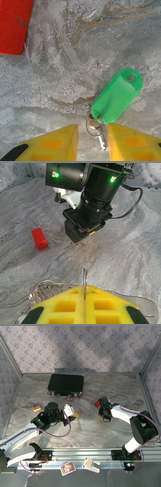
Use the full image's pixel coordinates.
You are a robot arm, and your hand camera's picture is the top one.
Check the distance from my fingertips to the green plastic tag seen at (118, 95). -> Approximately 3.1 centimeters
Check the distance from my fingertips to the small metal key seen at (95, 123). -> Approximately 1.5 centimeters
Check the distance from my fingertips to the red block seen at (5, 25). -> Approximately 9.6 centimeters
